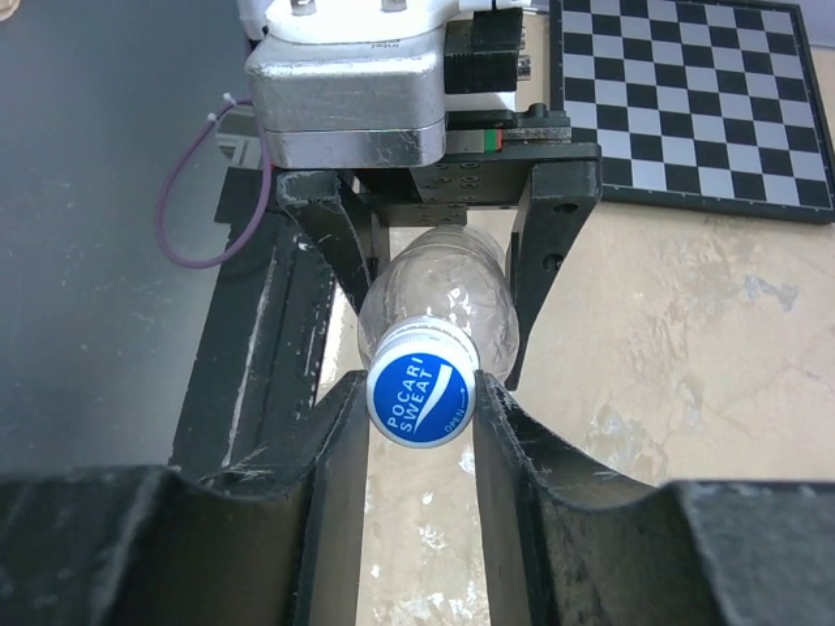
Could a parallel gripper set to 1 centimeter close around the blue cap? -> no
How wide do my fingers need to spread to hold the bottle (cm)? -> 5.8
